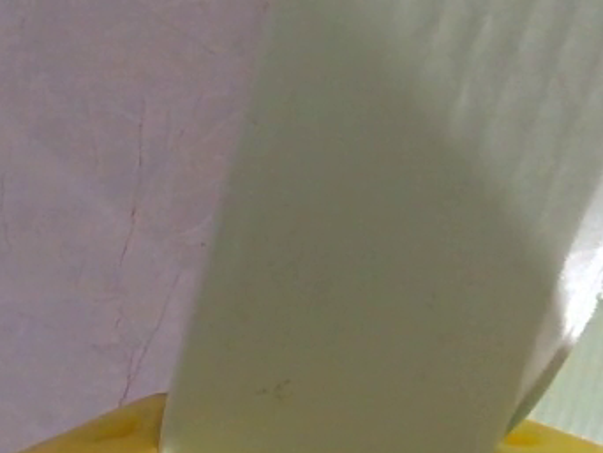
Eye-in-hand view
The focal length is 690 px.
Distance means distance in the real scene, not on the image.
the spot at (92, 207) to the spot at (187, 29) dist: 2.0 inches
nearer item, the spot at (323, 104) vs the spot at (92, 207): the spot at (323, 104)
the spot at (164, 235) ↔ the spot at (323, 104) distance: 4.8 inches
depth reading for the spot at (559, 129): 2.4 inches
